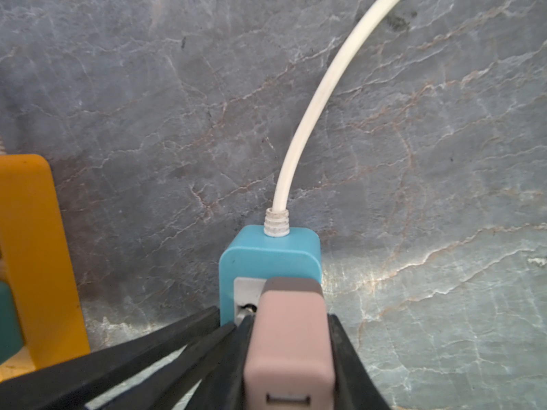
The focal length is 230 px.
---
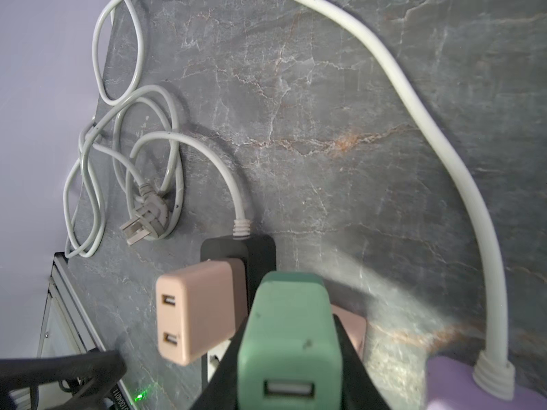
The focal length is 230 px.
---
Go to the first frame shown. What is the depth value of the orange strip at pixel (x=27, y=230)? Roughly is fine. approx. 14 centimeters
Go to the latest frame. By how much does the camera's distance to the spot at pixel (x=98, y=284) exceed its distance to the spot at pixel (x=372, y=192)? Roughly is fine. approx. 23 centimeters
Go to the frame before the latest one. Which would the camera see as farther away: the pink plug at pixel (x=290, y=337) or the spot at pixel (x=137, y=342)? the spot at pixel (x=137, y=342)
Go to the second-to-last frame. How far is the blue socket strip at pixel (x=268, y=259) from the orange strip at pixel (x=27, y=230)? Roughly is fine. approx. 14 centimeters
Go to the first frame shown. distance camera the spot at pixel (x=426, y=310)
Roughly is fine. approx. 13 centimeters
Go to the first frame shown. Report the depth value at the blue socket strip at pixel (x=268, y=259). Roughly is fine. approx. 11 centimeters
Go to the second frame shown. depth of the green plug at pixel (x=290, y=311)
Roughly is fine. approx. 7 centimeters
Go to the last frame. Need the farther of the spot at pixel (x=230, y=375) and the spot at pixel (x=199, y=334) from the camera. the spot at pixel (x=199, y=334)
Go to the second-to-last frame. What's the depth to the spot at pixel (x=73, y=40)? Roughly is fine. approx. 13 centimeters
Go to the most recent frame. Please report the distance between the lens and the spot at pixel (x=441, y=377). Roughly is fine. approx. 10 centimeters
